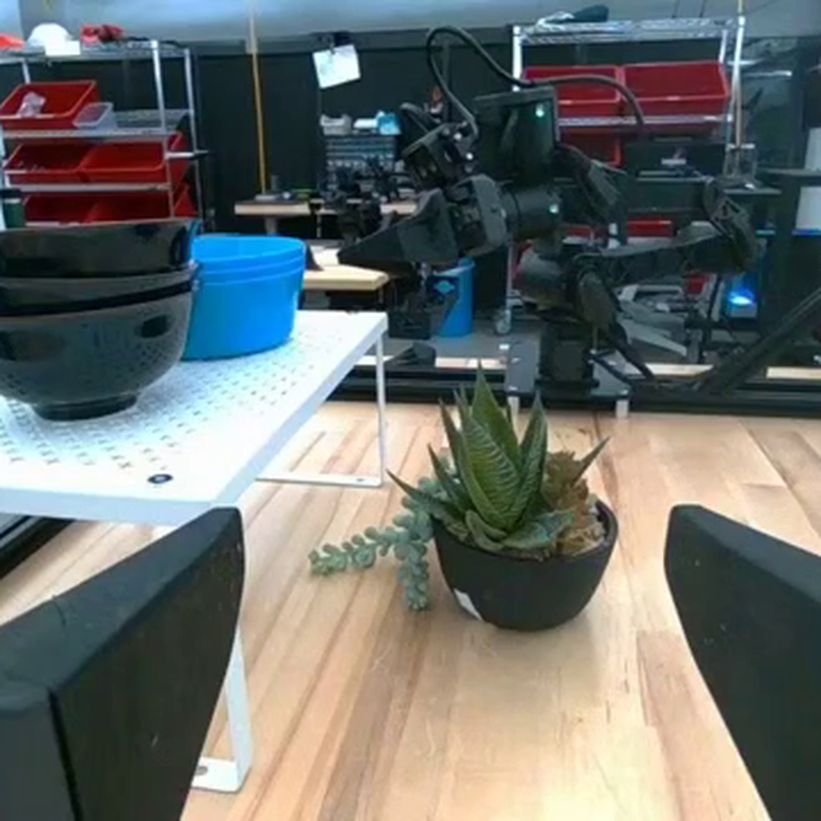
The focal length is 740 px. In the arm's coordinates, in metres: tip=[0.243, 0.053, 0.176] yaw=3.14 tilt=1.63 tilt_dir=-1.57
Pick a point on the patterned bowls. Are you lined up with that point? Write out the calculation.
Patterned bowls: at (62, 318)
Where the gripper would land if lowered straight down: below the image
Gap right in the image ~ -0.141 m
Gap up in the image ~ 0.189 m
Image right, in the arm's axes = (cos(yaw), sin(yaw)) = (cos(3.14), sin(3.14)) = (-1.000, 0.002)
Image up, in the arm's axes = (-sin(yaw), cos(yaw)) = (-0.002, -1.000)
Move = gap right * image right + gap up * image up = -0.141 * (-1.000, 0.002) + 0.189 * (-0.002, -1.000) = (0.141, -0.189) m
Goal = tip + move = (0.243, 0.053) + (0.141, -0.189) = (0.384, -0.136) m
Distance to move = sqrt(0.141**2 + (-0.189)**2) = 0.236 m
Lined up (within 0.02 m)? 0.236 >= 0.02, so no
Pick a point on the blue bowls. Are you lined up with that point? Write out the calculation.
Blue bowls: at (240, 290)
Where the gripper would land if lowered straight down: below the image
Gap right in the image ~ -0.103 m
Gap up in the image ~ 0.341 m
Image right, in the arm's axes = (cos(yaw), sin(yaw)) = (cos(3.14), sin(3.14)) = (-1.000, 0.002)
Image up, in the arm's axes = (-sin(yaw), cos(yaw)) = (-0.002, -1.000)
Move = gap right * image right + gap up * image up = -0.103 * (-1.000, 0.002) + 0.341 * (-0.002, -1.000) = (0.102, -0.341) m
Goal = tip + move = (0.243, 0.053) + (0.102, -0.341) = (0.345, -0.288) m
Distance to move = sqrt(0.102**2 + (-0.341)**2) = 0.356 m
Lined up (within 0.02 m)? 0.356 >= 0.02, so no
